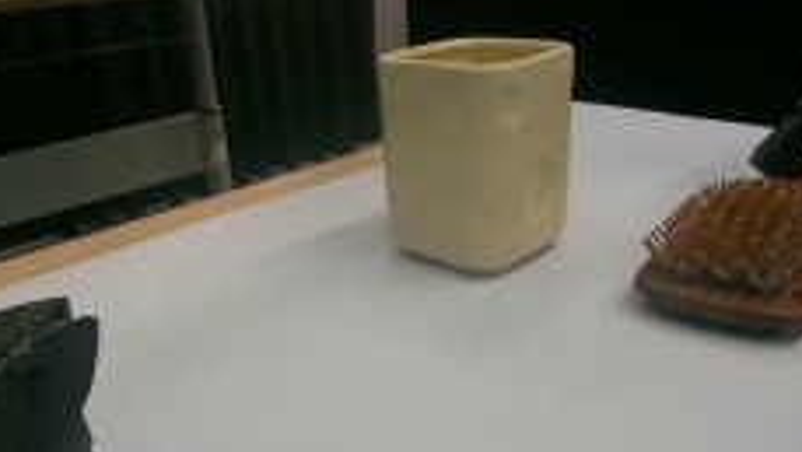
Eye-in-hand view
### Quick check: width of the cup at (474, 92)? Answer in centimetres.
9.7 cm

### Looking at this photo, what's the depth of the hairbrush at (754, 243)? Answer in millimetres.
346 mm

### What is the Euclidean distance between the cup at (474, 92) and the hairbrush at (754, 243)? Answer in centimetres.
14.6 cm

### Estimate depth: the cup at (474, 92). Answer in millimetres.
358 mm

